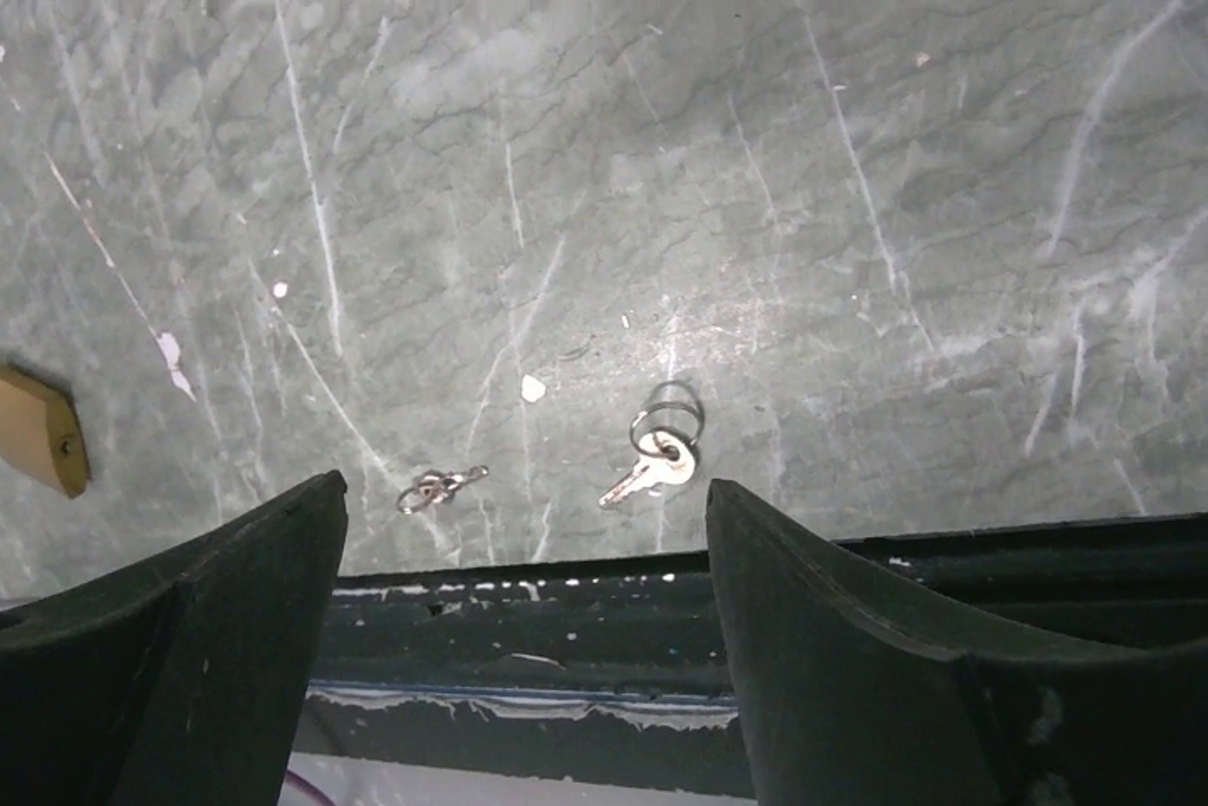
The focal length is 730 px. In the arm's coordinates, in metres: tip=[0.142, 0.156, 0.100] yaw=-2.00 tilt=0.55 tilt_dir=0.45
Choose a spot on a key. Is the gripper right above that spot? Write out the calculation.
Key: pixel (658, 471)
Going straight down, the gripper lands at: (661, 324)
Gap right in the image: about 0.004 m
Gap up in the image: about -0.053 m
Image right, in the arm's axes = (cos(yaw), sin(yaw)) = (cos(-2.00), sin(-2.00)) = (-0.416, -0.909)
Image up, in the arm's axes = (-sin(yaw), cos(yaw)) = (0.909, -0.416)
Move = gap right * image right + gap up * image up = 0.004 * (-0.416, -0.909) + (-0.053) * (0.909, -0.416) = (-0.050, 0.018) m
Goal = tip + move = (0.142, 0.156) + (-0.050, 0.018) = (0.092, 0.174) m
Distance to move = sqrt((-0.050)^2 + 0.018^2) = 0.053 m
Lined up (within 0.02 m)? 0.053 >= 0.02, so no
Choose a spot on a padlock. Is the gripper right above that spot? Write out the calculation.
Padlock: pixel (15, 412)
Going straight down, the gripper lands at: (661, 324)
Gap right in the image: about -0.324 m
Gap up in the image: about -0.100 m
Image right, in the arm's axes = (cos(yaw), sin(yaw)) = (cos(-2.00), sin(-2.00)) = (-0.416, -0.909)
Image up, in the arm's axes = (-sin(yaw), cos(yaw)) = (0.909, -0.416)
Move = gap right * image right + gap up * image up = -0.324 * (-0.416, -0.909) + (-0.100) * (0.909, -0.416) = (0.044, 0.336) m
Goal = tip + move = (0.142, 0.156) + (0.044, 0.336) = (0.186, 0.492) m
Distance to move = sqrt(0.044^2 + 0.336^2) = 0.339 m
Lined up (within 0.02 m)? 0.339 >= 0.02, so no
